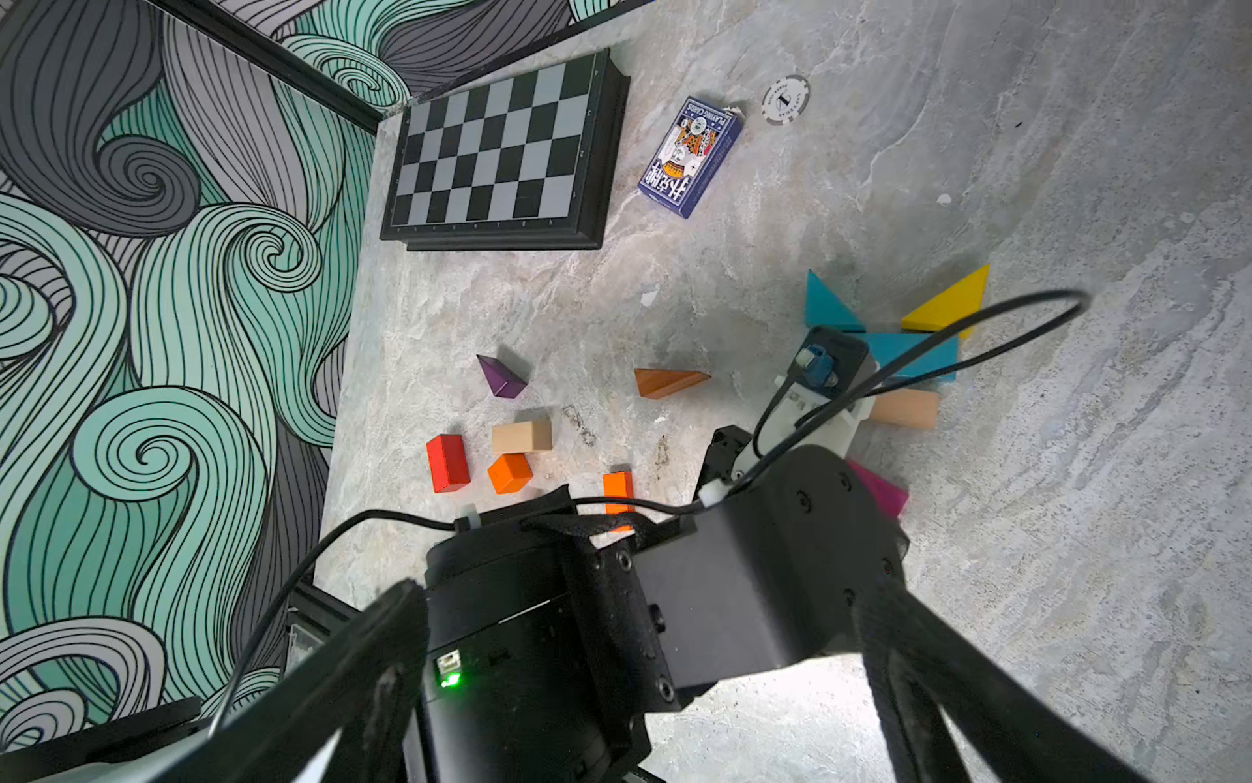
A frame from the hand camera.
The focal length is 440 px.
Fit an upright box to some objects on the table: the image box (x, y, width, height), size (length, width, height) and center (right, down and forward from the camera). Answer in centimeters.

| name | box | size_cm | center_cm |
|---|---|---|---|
| blue playing card box | [638, 97, 105, 121] | [9.4, 6.1, 1.8] | [6.0, -20.4, 41.2] |
| wooden block | [492, 418, 60, 37] | [5.5, 2.8, 2.6] | [-10.6, 4.6, 46.6] |
| purple pyramid block | [477, 355, 50, 44] | [5.1, 2.6, 2.8] | [-13.7, -1.7, 49.3] |

